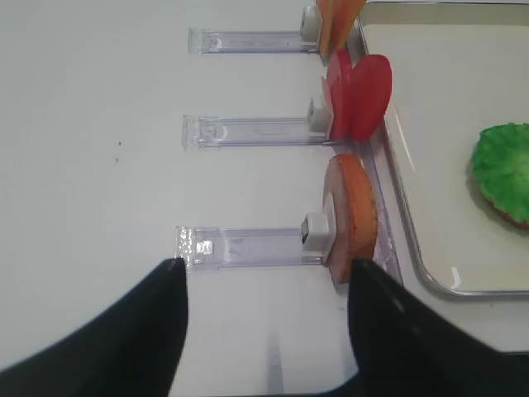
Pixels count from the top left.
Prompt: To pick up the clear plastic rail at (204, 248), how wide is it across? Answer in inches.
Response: 1.3 inches

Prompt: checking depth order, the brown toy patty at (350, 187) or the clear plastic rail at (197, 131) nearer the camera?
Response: the brown toy patty

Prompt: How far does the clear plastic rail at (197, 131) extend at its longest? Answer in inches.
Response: 5.6 inches

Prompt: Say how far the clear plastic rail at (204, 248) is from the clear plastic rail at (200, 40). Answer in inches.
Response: 10.4 inches

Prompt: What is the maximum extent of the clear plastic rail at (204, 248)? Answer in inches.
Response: 4.2 inches

